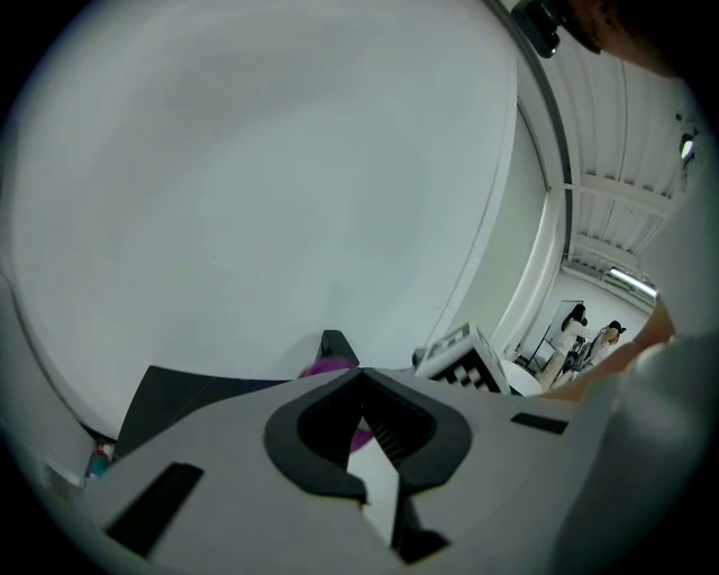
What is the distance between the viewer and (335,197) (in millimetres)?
281

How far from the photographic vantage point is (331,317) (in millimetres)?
375

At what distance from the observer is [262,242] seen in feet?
0.852

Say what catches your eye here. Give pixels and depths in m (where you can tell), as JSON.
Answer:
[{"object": "cloth", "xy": [327, 367]}, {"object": "faucet", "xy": [334, 343], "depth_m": 0.318}]

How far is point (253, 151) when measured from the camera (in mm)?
197

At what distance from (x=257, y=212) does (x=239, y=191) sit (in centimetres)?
4.6

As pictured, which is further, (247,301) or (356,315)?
(356,315)

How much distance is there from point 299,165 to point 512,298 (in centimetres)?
230.0

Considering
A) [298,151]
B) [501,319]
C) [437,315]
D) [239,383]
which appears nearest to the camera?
[298,151]

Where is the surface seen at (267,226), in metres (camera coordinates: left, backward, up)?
(0.153, -0.254, 0.102)

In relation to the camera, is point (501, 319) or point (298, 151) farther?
point (501, 319)

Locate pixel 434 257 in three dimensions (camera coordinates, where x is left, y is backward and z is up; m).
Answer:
(-0.203, -0.439, 0.080)

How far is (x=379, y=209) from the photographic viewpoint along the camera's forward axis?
1.062 ft

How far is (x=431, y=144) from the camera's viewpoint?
1.009 ft

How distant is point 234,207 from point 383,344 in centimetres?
48.4

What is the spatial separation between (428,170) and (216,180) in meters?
0.421

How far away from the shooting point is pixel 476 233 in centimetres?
48.8

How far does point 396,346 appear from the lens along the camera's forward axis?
51.9 centimetres
